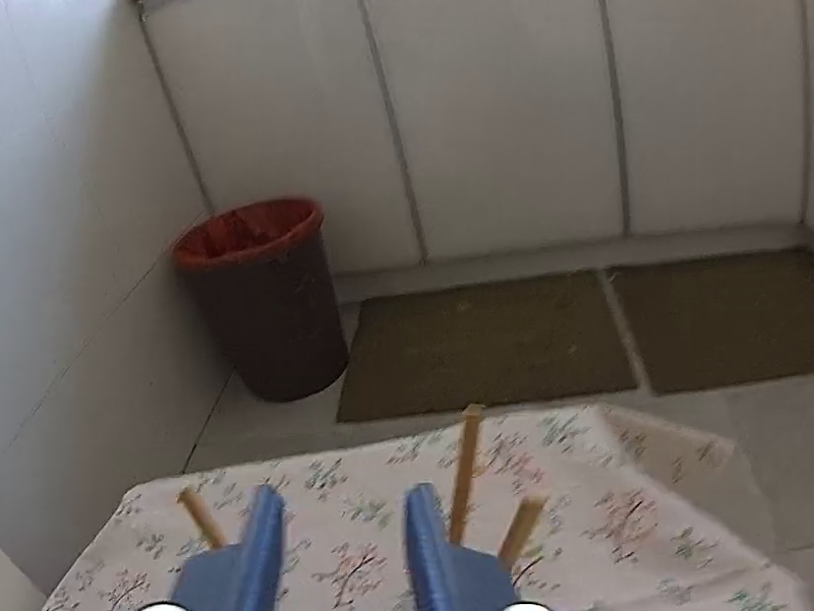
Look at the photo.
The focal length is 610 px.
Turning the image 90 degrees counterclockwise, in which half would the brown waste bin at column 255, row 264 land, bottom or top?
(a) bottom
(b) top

a

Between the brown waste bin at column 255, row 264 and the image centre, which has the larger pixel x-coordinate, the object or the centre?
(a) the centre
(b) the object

a

